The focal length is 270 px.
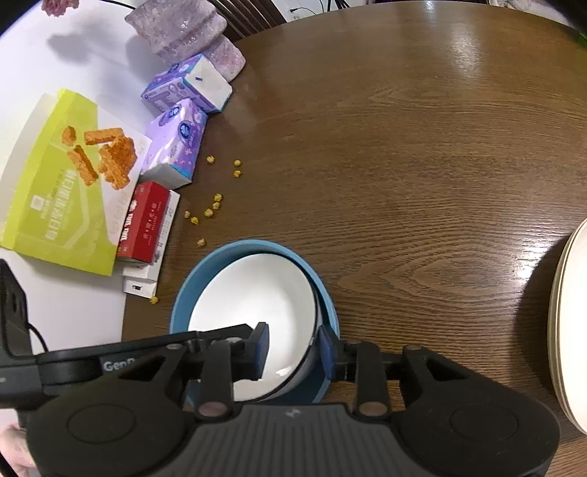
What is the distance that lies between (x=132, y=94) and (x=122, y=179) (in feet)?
0.71

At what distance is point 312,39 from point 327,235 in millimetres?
414

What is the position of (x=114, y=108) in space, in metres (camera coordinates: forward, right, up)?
(0.346, -0.320, 0.277)

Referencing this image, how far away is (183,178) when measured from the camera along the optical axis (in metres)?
0.37

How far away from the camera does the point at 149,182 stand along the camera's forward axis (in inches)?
13.08

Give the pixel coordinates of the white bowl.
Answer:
(249, 293)

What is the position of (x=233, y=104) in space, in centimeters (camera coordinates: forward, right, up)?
(40.9, -10.7, 28.0)

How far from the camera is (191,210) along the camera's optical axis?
1.217 ft

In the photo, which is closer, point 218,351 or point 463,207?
point 218,351

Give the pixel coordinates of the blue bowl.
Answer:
(183, 293)

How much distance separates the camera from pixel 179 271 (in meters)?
0.35

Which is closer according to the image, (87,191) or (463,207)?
(463,207)

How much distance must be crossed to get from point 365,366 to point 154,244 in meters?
0.35

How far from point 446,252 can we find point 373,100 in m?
0.22

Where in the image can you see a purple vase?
(191, 33)

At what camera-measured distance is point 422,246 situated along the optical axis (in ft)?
0.77

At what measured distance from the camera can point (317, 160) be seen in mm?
305

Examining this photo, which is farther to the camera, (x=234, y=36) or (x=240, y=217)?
(x=234, y=36)

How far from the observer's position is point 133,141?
0.33 meters

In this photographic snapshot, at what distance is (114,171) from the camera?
1.006 ft
